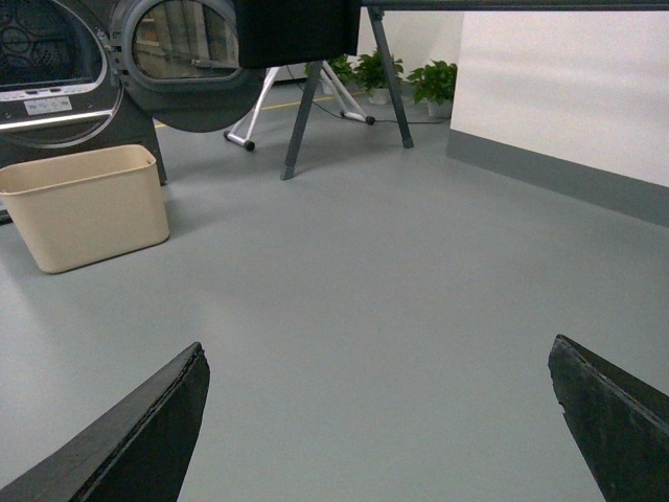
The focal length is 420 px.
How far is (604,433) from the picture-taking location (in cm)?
8.2

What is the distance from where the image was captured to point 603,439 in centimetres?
8.2

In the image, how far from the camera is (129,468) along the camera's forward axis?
69mm

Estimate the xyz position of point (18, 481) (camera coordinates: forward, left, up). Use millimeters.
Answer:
(61, 47, -33)

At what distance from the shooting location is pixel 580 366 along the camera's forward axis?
8.8 cm

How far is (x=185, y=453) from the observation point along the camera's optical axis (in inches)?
3.48

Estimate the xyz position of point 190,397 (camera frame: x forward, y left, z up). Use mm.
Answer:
(89, 31, -31)

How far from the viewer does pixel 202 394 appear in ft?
0.319

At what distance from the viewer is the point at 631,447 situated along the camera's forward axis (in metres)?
0.076

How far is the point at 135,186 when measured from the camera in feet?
3.593

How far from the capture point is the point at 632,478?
76mm

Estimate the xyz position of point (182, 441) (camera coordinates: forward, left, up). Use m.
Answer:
(0.086, 0.032, -0.039)
